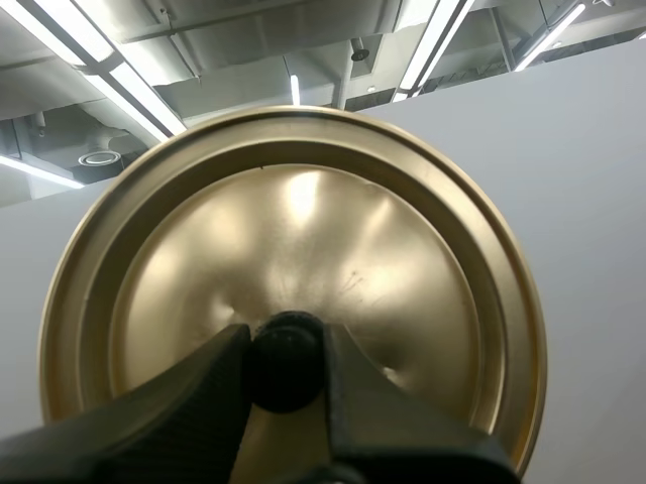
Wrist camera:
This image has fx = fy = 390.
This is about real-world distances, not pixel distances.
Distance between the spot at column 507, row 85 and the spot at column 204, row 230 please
Approx. 49.8 cm
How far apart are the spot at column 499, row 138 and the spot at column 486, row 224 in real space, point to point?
Approx. 40.5 cm
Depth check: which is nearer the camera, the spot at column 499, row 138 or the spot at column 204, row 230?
The spot at column 204, row 230
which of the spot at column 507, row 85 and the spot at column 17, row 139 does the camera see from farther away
The spot at column 17, row 139
